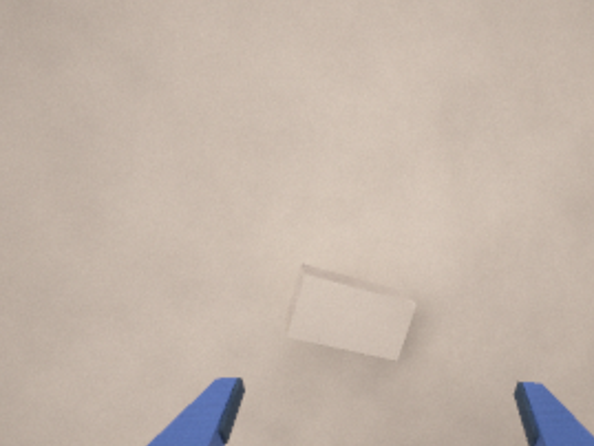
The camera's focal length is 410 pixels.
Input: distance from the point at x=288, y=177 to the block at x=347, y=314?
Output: 6.7cm
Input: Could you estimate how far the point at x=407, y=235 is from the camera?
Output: 19.6cm
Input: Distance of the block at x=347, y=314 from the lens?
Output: 17.2cm
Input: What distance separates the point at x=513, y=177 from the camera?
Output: 19.6cm
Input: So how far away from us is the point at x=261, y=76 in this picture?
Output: 18.9cm
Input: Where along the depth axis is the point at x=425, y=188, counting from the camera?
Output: 19.5cm
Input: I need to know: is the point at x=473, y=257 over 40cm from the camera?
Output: no
